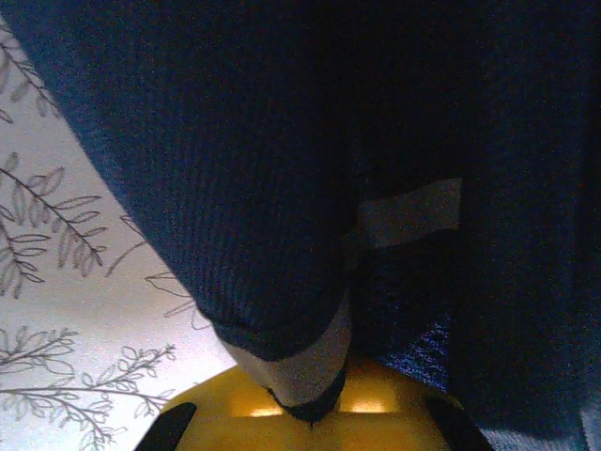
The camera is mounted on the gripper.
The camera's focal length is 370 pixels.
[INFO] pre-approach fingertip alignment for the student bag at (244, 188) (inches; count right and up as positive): -0.4, 2.1
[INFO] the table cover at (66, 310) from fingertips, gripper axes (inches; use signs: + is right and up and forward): -2.2, 0.7, -0.1
